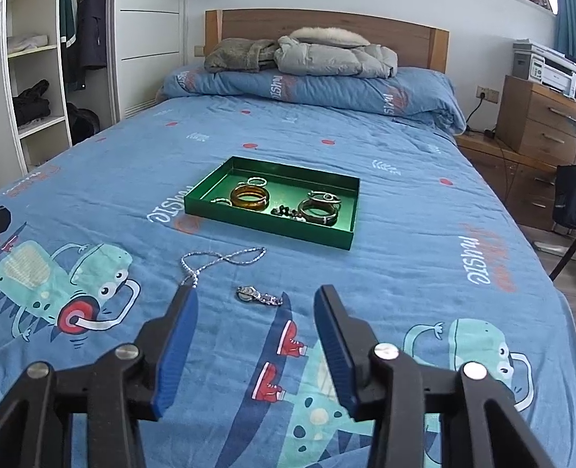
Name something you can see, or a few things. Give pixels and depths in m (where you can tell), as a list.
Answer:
- silver bead necklace (220, 259)
- small silver watch (257, 296): 0.398 m
- amber bangle (249, 195)
- green tray (210, 199)

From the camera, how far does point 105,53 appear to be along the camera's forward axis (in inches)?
49.68

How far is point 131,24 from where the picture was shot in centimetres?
130.6

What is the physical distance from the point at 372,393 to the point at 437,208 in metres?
0.668

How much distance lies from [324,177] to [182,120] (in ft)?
2.226

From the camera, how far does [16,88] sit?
1.100 m

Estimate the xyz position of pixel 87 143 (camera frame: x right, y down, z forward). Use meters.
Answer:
(-0.701, -0.312, 0.899)

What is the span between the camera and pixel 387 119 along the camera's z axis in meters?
1.326

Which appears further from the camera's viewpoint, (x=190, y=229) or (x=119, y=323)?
(x=190, y=229)

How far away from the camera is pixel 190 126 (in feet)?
3.277

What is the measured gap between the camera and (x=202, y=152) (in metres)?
0.797

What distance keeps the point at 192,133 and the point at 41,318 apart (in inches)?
29.81

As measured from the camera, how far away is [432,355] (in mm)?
336

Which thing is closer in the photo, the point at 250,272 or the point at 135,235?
the point at 250,272

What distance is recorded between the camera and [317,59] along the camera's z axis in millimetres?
1308

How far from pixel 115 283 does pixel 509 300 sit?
0.609 meters

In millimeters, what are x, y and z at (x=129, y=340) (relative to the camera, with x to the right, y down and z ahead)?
(-189, 134, 330)

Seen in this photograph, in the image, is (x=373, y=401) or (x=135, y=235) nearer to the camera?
(x=373, y=401)
